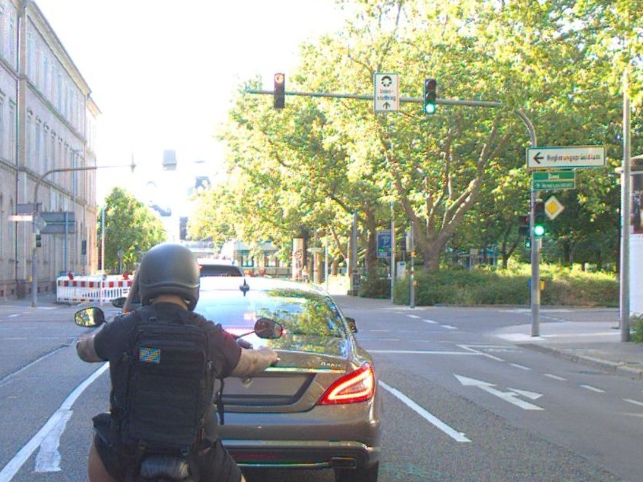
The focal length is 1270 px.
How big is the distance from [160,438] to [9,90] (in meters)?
54.4

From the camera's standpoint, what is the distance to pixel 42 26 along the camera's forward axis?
64.5 metres

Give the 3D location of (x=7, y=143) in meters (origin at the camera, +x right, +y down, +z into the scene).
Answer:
(-14.14, -4.20, 56.63)

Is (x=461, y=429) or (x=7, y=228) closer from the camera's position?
(x=461, y=429)

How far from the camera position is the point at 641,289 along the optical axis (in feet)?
108

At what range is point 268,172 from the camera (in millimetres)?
77412

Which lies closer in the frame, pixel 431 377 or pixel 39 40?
pixel 431 377

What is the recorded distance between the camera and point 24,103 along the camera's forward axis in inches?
2358

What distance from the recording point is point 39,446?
35.6ft

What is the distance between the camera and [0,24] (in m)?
54.4

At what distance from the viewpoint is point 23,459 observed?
10130 millimetres

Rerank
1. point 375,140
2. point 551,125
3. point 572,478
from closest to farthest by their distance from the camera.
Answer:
point 572,478, point 551,125, point 375,140

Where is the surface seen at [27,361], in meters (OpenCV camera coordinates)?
(-5.01, 1.95, 21.39)

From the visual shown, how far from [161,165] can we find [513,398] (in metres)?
37.0

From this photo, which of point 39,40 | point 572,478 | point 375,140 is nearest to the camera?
point 572,478

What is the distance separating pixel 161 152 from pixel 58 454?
4173cm

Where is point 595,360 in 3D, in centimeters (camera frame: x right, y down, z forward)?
(487, 203, 2310)

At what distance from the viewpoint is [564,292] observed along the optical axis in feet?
173

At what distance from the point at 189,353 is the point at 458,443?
6926mm

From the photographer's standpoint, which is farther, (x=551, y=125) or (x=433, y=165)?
(x=433, y=165)

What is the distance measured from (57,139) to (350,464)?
222 feet

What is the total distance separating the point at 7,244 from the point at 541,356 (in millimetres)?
36829

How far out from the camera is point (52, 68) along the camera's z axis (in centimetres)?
7074
